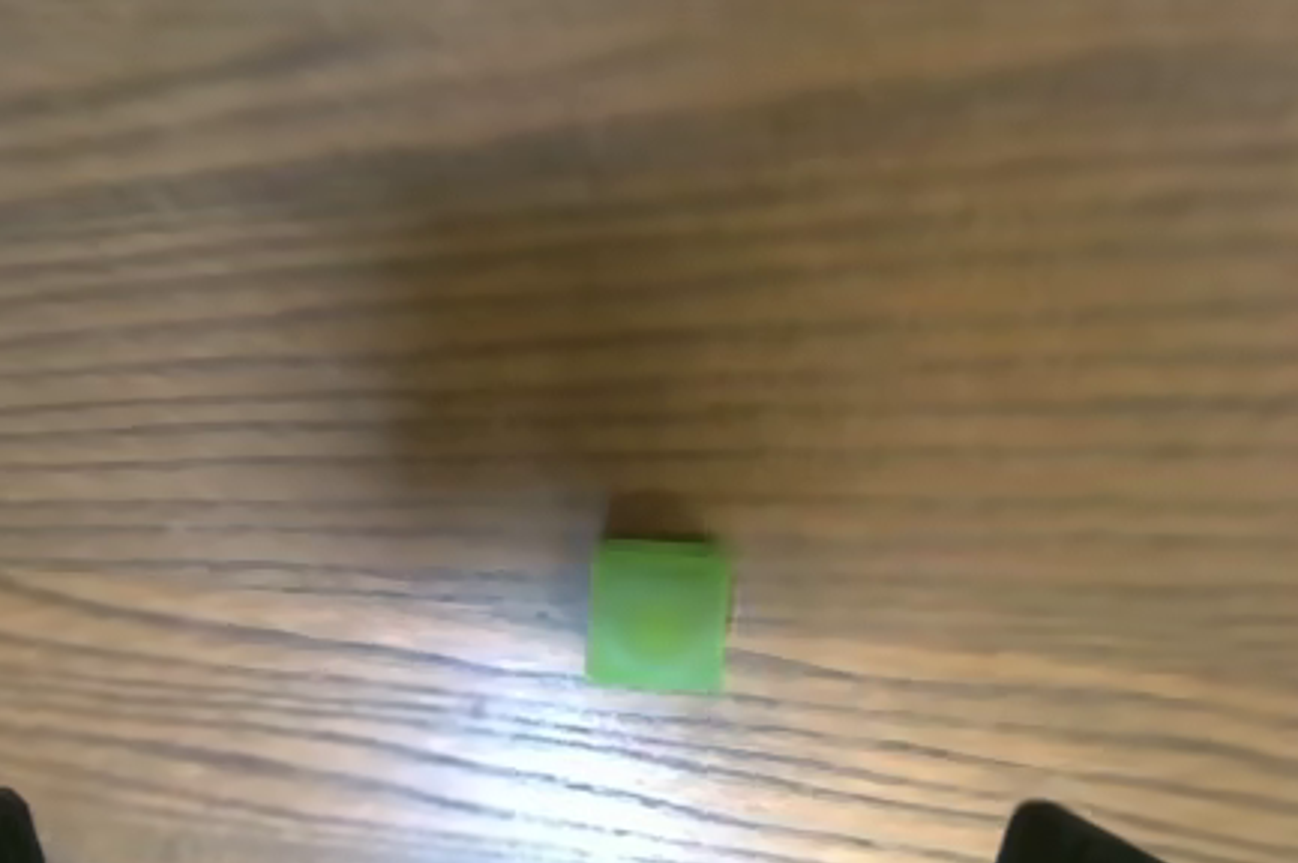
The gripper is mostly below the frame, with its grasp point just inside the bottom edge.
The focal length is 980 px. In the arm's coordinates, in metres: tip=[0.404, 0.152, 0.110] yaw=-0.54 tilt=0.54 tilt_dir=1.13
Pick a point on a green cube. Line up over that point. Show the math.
Green cube: at (657, 582)
Where the gripper would land: (587, 660)
Gap right in the image ~ 0.014 m
Gap up in the image ~ 0.017 m
Image right, in the arm's axes = (cos(yaw), sin(yaw)) = (cos(-0.54), sin(-0.54)) = (0.858, -0.514)
Image up, in the arm's axes = (-sin(yaw), cos(yaw)) = (0.514, 0.858)
Move = gap right * image right + gap up * image up = 0.014 * (0.858, -0.514) + 0.017 * (0.514, 0.858) = (0.021, 0.007) m
Goal = tip + move = (0.404, 0.152) + (0.021, 0.007) = (0.425, 0.159) m
Distance to move = sqrt(0.021**2 + 0.007**2) = 0.022 m
Already lined up (within 0.02 m)? 0.022 >= 0.02, so no
